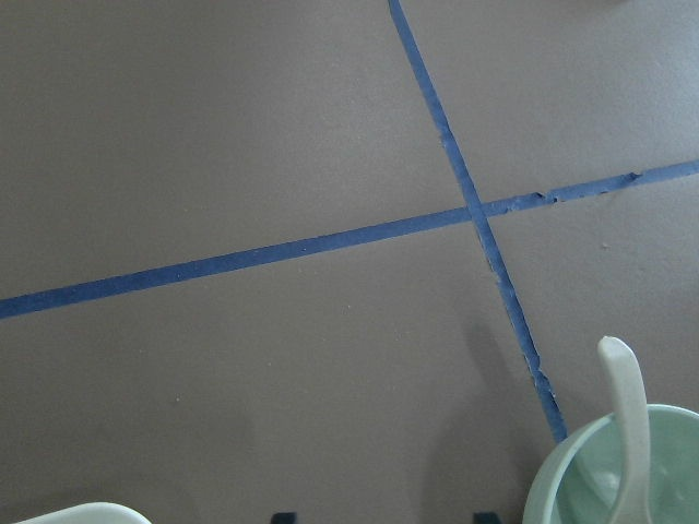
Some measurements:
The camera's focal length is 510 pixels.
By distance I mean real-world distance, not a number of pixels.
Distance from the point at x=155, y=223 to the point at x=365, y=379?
Measured point to point, the point at x=365, y=379 and the point at x=155, y=223 are 14 cm apart.
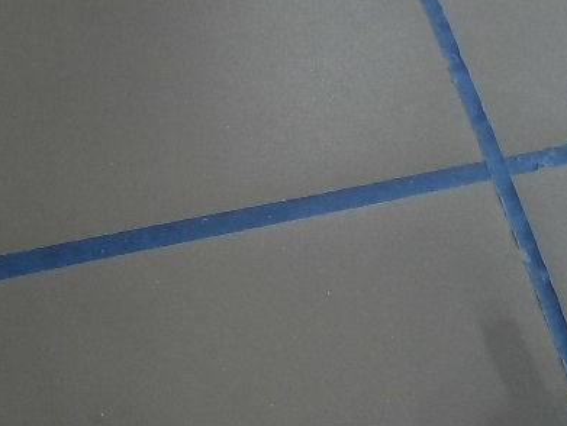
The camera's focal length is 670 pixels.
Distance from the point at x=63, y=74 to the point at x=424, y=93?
Measured point to point, the point at x=424, y=93 and the point at x=63, y=74 are 17 cm apart.
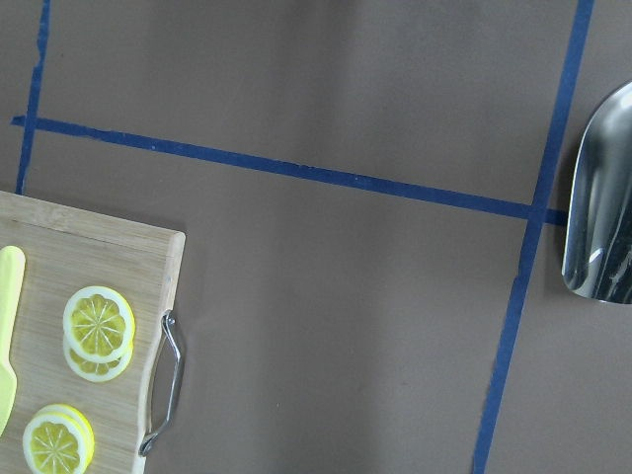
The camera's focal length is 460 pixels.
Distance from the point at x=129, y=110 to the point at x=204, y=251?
Measured point to point, the point at x=204, y=251 and the point at x=129, y=110 are 13 cm apart.
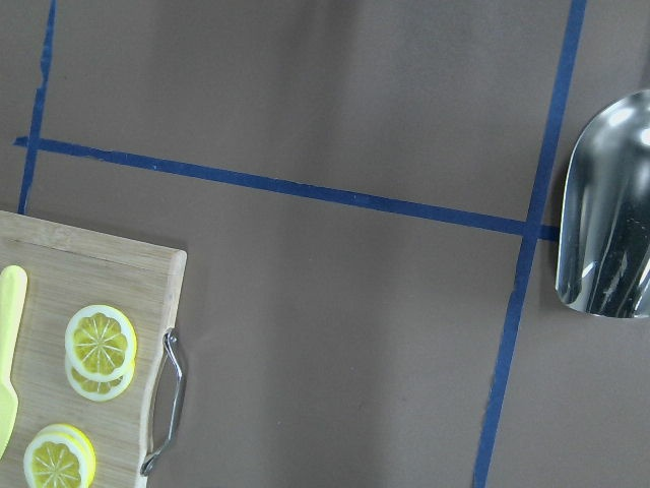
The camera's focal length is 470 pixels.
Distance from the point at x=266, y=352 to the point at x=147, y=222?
Measured point to point, the point at x=147, y=222 and the point at x=266, y=352 are 14 cm apart.
